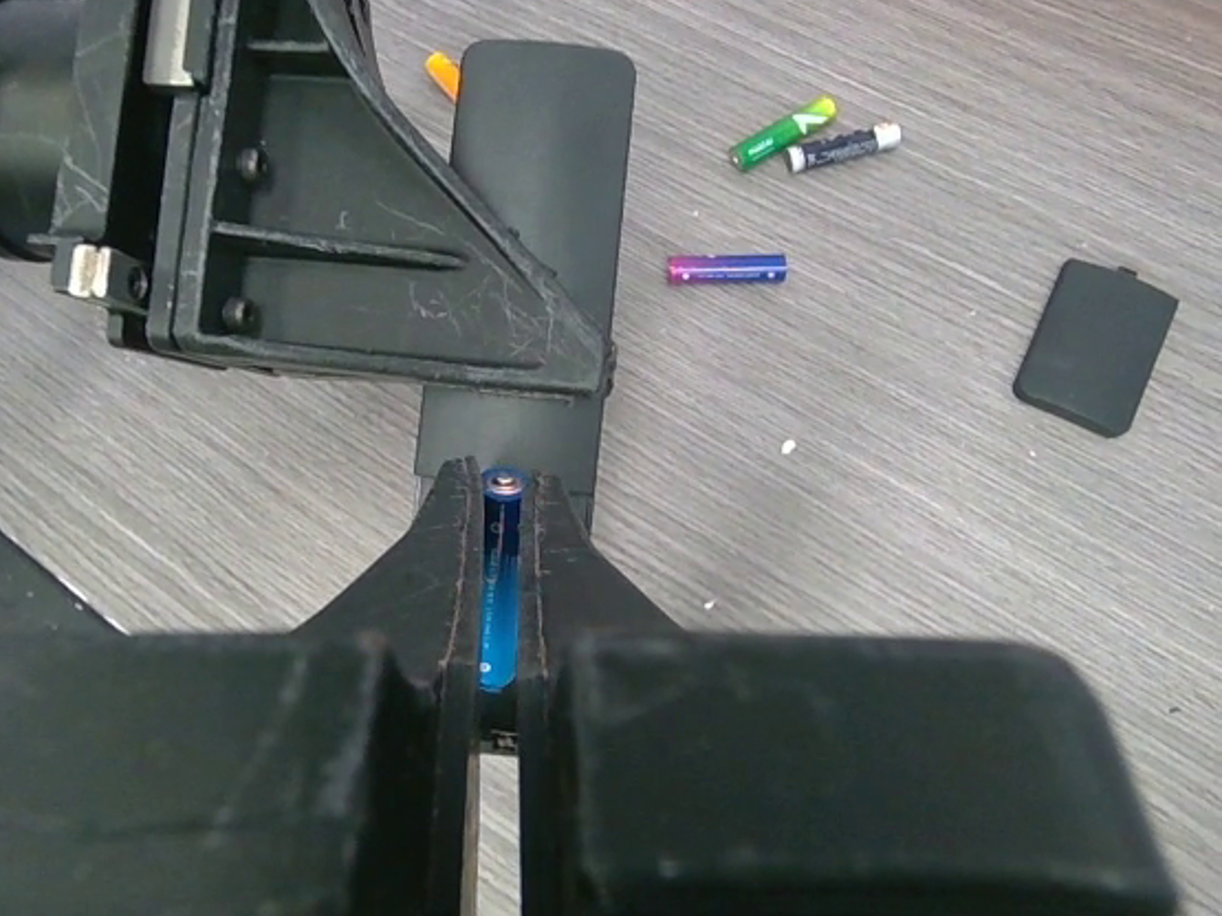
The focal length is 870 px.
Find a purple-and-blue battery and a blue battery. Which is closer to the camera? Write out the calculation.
Purple-and-blue battery: pixel (690, 269), depth ~ 31.6 cm
Blue battery: pixel (505, 483), depth ~ 14.1 cm
Depths: 14.1 < 31.6
Answer: blue battery
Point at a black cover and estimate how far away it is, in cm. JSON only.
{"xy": [1102, 329], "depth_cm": 29.6}
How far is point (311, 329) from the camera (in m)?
0.17
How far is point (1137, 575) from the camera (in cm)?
27.9
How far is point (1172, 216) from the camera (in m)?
0.31
